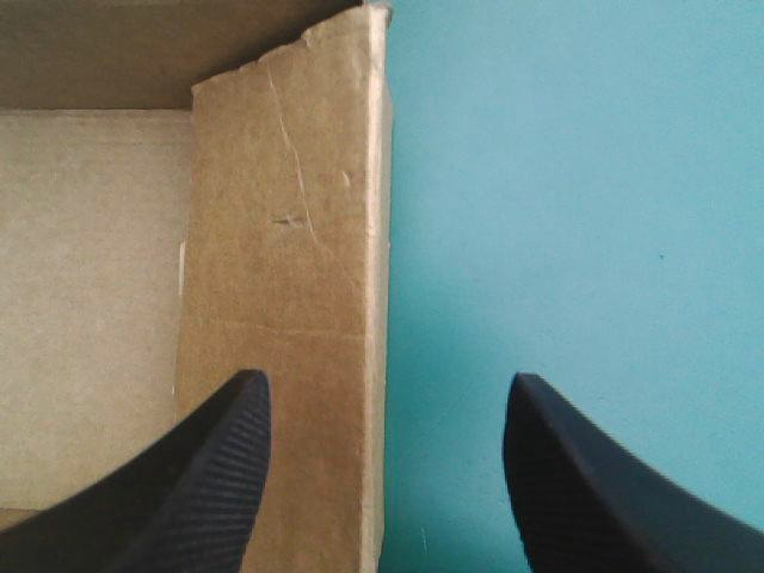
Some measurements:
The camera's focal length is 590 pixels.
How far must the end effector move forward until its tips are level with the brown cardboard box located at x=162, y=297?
About 13.8 cm
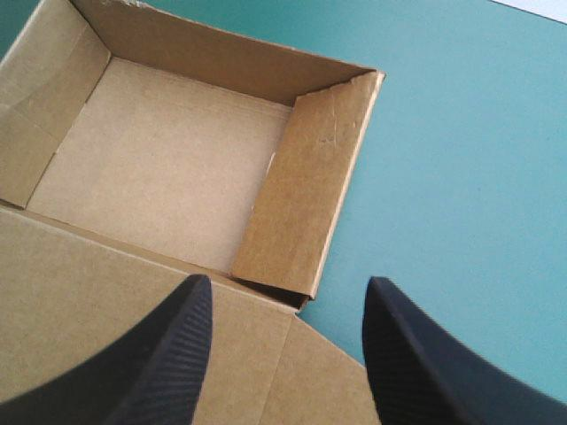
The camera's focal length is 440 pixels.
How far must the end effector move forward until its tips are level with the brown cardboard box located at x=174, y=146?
About 30.6 cm
